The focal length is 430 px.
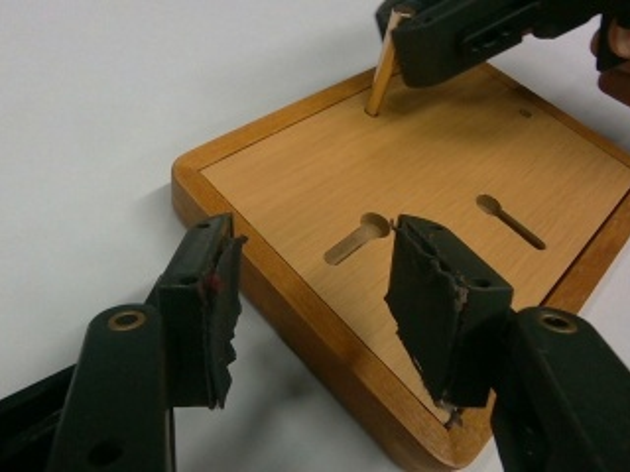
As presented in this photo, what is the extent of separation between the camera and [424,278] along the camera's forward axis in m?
0.081

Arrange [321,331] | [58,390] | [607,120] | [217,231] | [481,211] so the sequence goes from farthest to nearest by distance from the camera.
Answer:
[607,120] > [481,211] > [321,331] > [217,231] > [58,390]

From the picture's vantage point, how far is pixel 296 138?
158 millimetres

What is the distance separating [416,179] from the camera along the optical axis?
15.9 centimetres

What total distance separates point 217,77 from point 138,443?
18.7cm

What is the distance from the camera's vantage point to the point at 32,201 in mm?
140

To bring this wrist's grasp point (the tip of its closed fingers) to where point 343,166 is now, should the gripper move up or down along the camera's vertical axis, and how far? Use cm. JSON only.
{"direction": "up", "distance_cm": 3.3}

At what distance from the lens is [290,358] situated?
0.427 feet

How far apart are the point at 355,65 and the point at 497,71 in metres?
0.069

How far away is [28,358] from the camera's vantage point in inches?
4.39

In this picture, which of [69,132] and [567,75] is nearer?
[69,132]

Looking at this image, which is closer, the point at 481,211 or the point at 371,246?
the point at 371,246

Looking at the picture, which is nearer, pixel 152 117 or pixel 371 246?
pixel 371 246

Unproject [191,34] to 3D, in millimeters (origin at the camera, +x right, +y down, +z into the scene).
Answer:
(-64, -105, 216)

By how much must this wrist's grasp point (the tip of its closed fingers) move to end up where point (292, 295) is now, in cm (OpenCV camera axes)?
(-0.6, 0.9, 0.5)

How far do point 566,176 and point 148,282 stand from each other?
166 millimetres

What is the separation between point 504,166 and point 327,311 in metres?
0.104

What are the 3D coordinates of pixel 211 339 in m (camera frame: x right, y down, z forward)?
(-0.018, 0.017, 0.071)

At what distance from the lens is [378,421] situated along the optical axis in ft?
0.372

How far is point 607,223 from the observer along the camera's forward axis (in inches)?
6.65

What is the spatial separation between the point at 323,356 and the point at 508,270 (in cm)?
6.9

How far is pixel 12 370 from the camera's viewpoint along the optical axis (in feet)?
0.357

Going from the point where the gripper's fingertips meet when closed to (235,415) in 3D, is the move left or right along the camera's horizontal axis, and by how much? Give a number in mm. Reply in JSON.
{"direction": "left", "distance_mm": 21}

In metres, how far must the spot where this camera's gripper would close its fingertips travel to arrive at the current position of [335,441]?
0.051

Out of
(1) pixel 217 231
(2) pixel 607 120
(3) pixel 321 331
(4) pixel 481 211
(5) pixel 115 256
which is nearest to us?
(1) pixel 217 231

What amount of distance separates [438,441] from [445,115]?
13.3cm

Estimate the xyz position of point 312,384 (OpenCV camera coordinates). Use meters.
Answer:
(-0.001, 0.044, 0.127)
